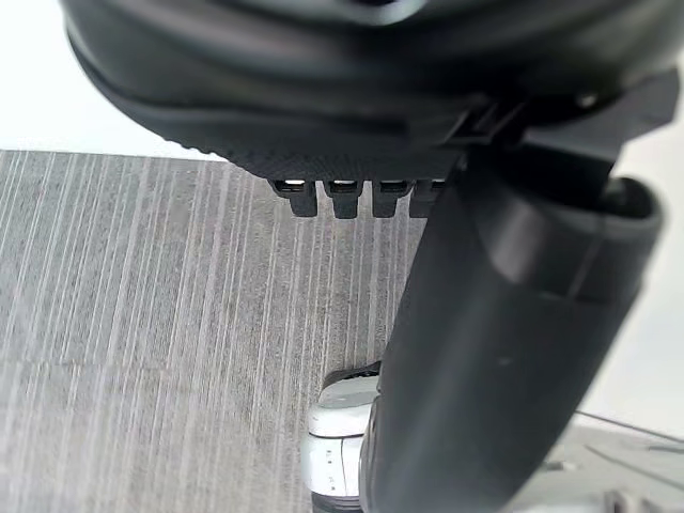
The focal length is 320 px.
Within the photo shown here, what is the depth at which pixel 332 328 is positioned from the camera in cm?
61.0

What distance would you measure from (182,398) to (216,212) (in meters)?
0.358

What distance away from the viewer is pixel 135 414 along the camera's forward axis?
571 mm

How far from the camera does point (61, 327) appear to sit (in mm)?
589

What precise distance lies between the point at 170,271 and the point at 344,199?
60.6 cm

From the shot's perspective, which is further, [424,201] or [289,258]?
[289,258]

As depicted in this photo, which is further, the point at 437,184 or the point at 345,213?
the point at 345,213

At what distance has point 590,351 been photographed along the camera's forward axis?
4.7 centimetres

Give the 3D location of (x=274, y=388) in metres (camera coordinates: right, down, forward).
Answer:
(-0.157, 0.219, 0.586)

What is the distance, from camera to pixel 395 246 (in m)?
0.646

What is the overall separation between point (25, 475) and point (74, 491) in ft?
0.327

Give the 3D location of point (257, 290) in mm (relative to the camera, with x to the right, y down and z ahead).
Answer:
(-198, 39, 617)

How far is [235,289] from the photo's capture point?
2.018 ft

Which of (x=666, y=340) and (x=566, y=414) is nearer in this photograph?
(x=566, y=414)

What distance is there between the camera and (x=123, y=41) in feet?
0.156

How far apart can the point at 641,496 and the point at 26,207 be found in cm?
101.1

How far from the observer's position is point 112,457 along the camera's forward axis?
1.834ft
